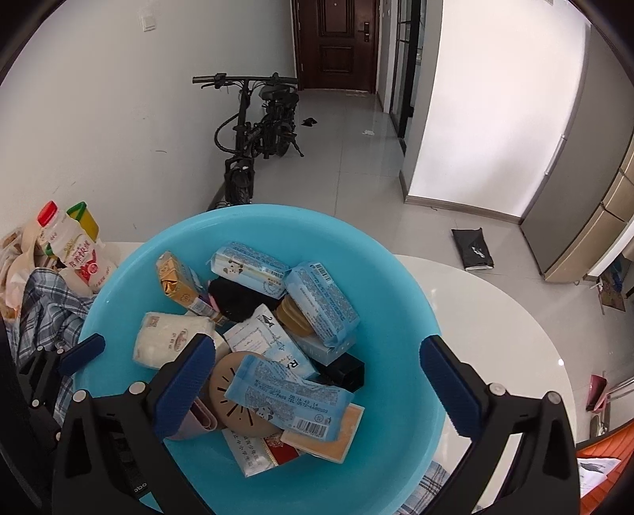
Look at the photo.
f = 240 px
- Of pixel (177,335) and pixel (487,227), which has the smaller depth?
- Pixel (177,335), it seems.
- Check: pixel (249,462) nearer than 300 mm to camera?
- yes
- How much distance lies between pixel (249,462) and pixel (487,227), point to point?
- That's roughly 1761 mm.
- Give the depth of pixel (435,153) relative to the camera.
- It's 1133 mm away.
